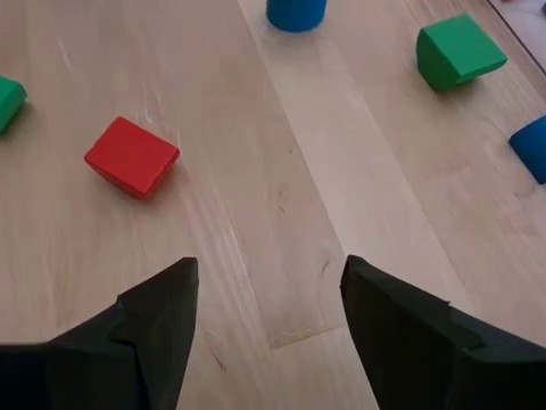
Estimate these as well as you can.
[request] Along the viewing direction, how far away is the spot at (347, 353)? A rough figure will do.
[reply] 17 centimetres
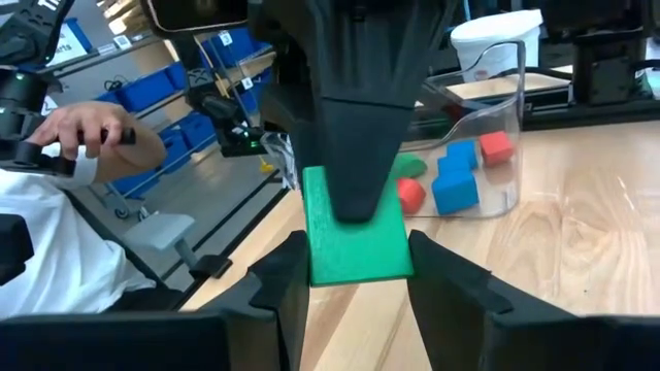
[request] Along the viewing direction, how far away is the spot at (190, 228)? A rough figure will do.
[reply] 69 centimetres
